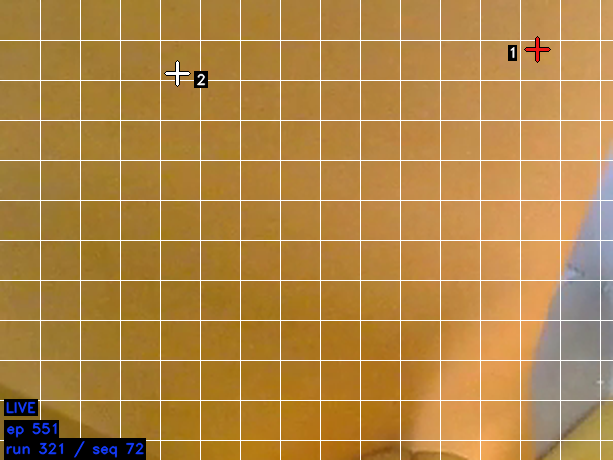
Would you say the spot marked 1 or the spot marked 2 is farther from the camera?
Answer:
The spot marked 1.
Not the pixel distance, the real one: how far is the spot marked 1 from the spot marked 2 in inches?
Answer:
1.7 inches.
